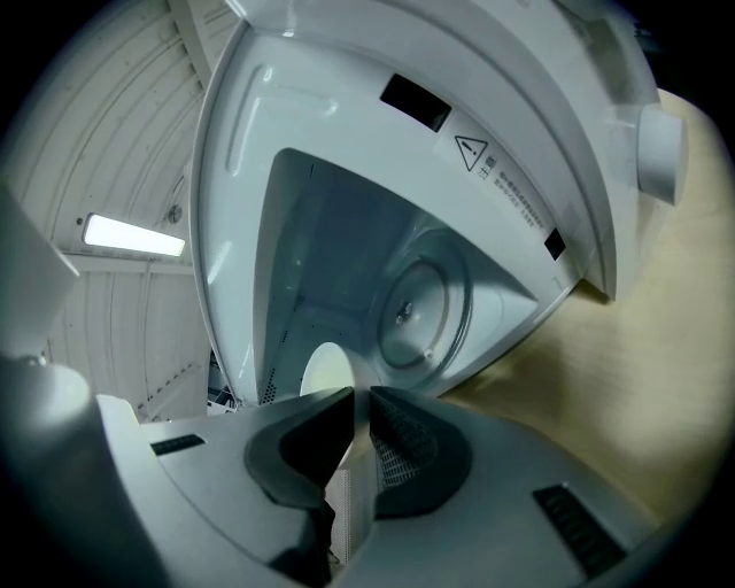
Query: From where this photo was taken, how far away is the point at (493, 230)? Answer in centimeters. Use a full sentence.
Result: The z-distance from the camera to the point at (493, 230) is 7cm.
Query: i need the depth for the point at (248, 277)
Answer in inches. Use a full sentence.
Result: The z-distance from the camera to the point at (248, 277) is 3in.
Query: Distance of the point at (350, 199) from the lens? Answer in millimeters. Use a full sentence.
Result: The point at (350, 199) sits 281mm from the camera.
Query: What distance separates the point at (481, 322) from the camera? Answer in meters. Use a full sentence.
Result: The depth of the point at (481, 322) is 0.14m.
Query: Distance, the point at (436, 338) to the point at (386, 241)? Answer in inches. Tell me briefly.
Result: Straight-line distance, the point at (436, 338) to the point at (386, 241): 9in.
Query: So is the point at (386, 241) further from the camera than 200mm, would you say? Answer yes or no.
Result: yes
